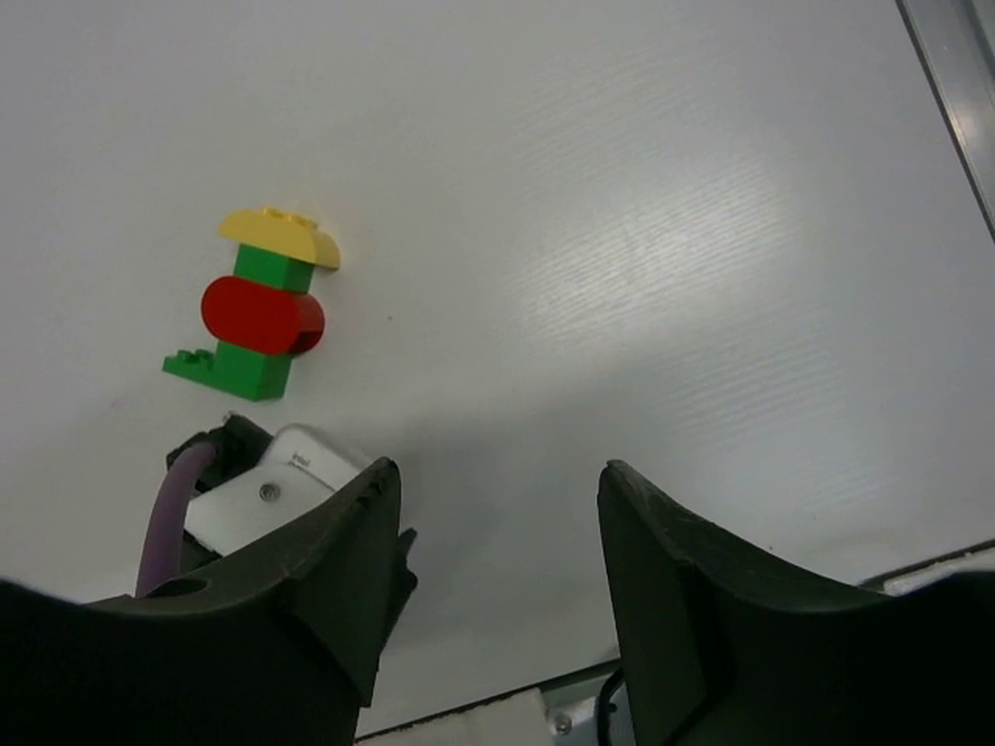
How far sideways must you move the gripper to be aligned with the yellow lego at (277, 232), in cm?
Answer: Left by 11.9 centimeters
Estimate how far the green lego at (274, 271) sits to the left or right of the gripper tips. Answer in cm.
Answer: Left by 12.2 centimeters
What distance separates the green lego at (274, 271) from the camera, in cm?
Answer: 33.1 centimeters
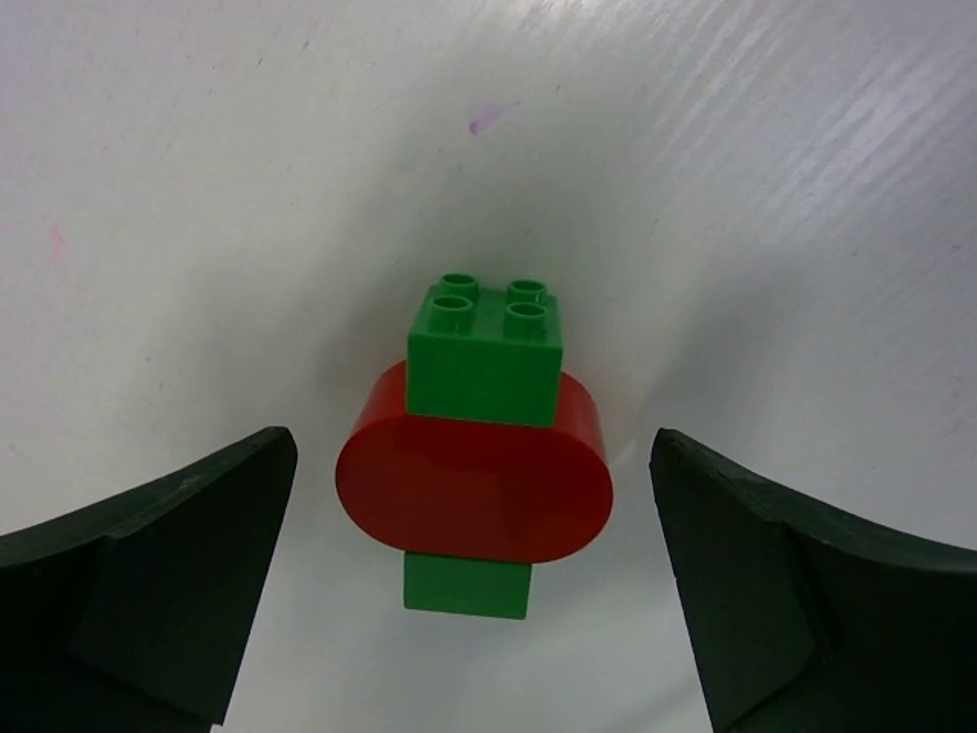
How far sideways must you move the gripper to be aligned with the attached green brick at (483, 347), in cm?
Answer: Right by 0.4 centimeters
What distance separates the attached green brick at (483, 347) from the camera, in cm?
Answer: 11.9 centimeters
